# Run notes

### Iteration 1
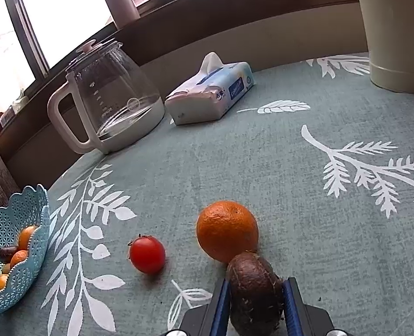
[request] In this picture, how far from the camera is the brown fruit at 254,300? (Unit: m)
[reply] 0.101 meters

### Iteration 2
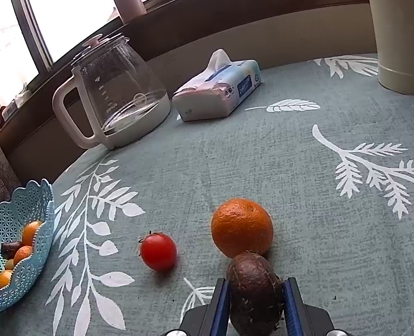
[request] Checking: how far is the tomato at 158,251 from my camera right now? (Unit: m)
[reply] 0.183 meters
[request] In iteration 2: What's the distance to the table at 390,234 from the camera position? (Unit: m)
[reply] 0.132 meters

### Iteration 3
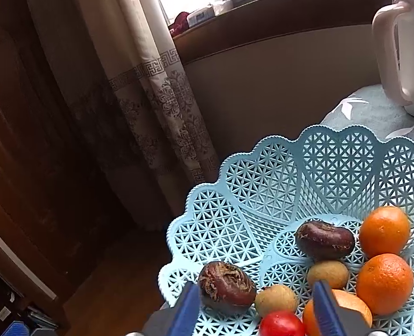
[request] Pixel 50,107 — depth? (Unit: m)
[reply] 1.371 meters
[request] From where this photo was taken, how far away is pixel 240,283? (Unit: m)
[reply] 0.167 meters
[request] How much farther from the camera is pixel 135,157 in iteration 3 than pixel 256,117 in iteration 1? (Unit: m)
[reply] 1.007 meters
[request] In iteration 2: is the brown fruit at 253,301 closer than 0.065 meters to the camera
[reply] nope
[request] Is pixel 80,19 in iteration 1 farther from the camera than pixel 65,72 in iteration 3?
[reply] nope
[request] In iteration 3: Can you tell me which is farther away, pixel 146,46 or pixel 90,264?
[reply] pixel 90,264
